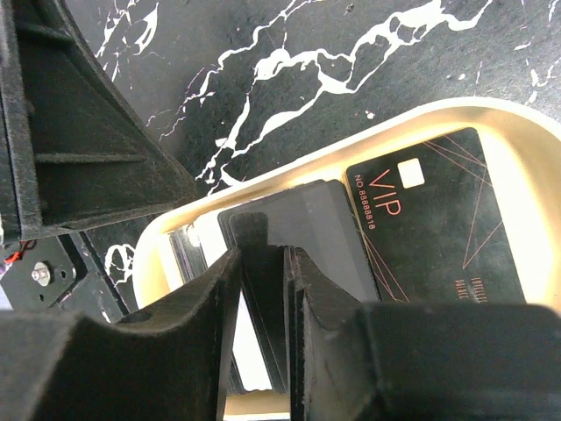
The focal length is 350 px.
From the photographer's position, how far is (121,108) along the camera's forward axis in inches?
5.14

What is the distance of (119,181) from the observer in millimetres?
134

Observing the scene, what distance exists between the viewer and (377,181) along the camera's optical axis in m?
0.15

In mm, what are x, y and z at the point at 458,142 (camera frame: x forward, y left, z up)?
(137, -71, 29)

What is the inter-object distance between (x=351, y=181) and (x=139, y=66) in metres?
0.15

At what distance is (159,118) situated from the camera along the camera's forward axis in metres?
0.21

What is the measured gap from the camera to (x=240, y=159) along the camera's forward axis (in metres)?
0.19

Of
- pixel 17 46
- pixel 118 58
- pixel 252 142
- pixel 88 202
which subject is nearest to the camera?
pixel 17 46

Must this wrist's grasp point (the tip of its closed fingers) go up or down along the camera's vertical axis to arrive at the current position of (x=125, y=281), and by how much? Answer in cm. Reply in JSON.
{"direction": "down", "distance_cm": 3.1}

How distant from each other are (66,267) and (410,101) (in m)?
0.27

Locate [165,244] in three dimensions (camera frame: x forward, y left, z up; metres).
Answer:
(0.169, 0.057, -0.015)

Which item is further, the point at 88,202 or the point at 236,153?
the point at 236,153

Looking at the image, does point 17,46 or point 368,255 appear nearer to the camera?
point 17,46

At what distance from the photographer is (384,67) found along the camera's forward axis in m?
0.15

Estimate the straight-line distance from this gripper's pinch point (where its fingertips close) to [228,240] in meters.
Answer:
0.02

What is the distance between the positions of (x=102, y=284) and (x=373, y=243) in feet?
0.69

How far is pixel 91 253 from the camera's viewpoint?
261 millimetres

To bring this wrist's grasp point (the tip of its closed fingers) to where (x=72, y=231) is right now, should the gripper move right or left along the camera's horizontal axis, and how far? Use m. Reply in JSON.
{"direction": "left", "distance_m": 0.063}

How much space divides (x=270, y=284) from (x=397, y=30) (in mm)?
124

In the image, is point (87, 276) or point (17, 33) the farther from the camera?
point (87, 276)

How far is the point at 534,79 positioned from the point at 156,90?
0.626ft

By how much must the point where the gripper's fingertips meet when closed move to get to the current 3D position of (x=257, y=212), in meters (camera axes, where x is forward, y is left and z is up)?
(0.003, 0.002, 0.017)

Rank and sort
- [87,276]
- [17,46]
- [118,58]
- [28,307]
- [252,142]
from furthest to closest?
1. [28,307]
2. [87,276]
3. [118,58]
4. [252,142]
5. [17,46]

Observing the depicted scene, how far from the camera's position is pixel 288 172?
14.3cm

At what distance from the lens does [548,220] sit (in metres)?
0.13

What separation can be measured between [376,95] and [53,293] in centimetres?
28.4

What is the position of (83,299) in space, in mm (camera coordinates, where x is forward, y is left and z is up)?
(271, 156, -68)
